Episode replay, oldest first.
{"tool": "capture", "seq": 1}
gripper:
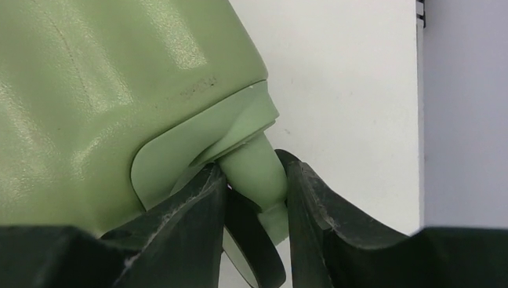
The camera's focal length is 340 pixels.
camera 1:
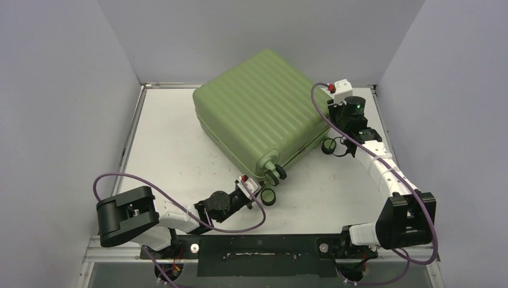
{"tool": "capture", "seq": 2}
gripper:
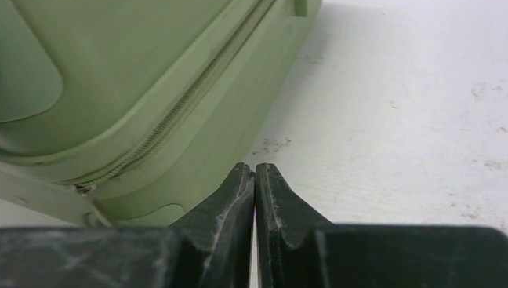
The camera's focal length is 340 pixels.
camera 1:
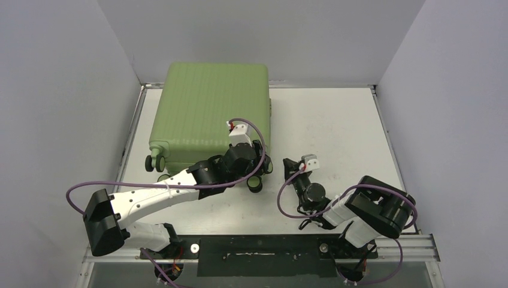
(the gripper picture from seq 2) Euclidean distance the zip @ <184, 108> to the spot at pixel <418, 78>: 272 mm.
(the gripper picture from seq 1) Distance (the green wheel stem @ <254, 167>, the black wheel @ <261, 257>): 40 mm.
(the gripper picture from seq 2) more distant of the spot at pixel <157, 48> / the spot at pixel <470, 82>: The spot at pixel <470, 82>.
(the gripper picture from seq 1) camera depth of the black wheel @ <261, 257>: 149 mm.
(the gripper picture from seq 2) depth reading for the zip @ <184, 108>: 193 mm.
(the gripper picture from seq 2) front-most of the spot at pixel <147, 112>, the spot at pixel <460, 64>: The spot at pixel <147, 112>.
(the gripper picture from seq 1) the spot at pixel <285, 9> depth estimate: 407 mm.
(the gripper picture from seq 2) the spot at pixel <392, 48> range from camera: 393 mm.
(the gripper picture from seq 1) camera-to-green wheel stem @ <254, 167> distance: 142 mm.
